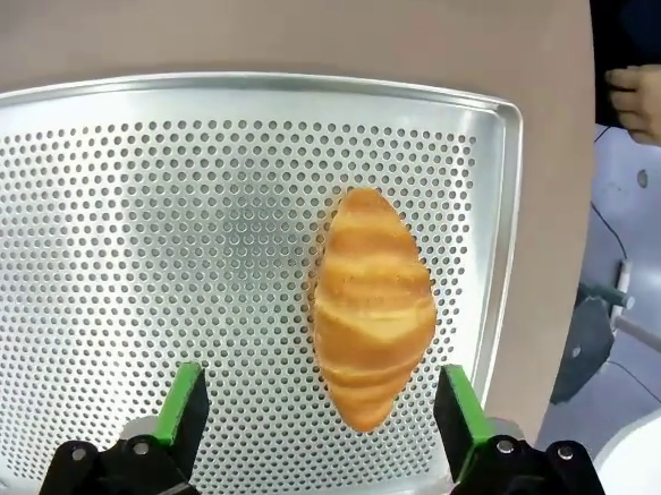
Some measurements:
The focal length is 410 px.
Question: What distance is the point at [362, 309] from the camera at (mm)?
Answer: 198mm.

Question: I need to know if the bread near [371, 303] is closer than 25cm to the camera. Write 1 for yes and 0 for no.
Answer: 1

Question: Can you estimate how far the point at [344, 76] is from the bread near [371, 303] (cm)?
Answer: 12cm.

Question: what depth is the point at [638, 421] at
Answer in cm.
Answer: 38cm.

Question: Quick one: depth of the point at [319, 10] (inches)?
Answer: 8in.

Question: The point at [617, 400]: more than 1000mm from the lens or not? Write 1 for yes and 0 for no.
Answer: 1

